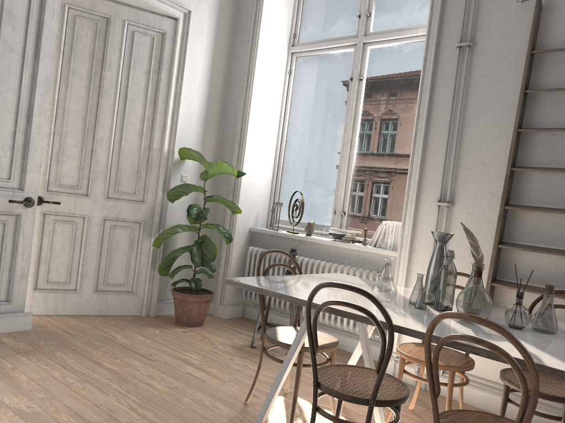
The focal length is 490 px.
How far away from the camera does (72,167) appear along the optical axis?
4274 millimetres

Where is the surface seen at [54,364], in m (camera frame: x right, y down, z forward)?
(-1.47, 0.96, 3.15)

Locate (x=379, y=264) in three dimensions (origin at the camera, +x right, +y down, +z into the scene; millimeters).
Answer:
(827, 419, 4179)

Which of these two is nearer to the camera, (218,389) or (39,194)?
(218,389)

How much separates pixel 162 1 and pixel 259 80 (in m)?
1.16

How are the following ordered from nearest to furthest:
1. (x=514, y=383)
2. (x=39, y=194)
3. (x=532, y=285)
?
1. (x=514, y=383)
2. (x=532, y=285)
3. (x=39, y=194)

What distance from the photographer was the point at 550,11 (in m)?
3.21

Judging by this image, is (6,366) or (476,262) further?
(6,366)

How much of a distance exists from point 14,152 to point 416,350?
314 centimetres

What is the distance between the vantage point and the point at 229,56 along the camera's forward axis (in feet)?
16.7

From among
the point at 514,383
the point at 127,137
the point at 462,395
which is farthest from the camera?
the point at 127,137

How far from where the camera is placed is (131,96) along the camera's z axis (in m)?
4.46

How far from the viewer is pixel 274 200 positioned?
5263mm

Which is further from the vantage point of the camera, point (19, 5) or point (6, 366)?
point (19, 5)

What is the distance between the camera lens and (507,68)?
336 cm

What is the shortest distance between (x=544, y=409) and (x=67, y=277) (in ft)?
12.5

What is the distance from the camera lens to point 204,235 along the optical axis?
15.1 feet

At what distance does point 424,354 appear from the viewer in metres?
2.81

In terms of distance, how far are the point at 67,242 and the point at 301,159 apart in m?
2.38

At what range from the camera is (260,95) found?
4.99m

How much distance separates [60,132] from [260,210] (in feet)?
6.71

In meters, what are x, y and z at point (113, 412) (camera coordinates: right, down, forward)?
(-0.89, 1.04, 2.59)

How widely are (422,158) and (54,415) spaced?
9.55 feet
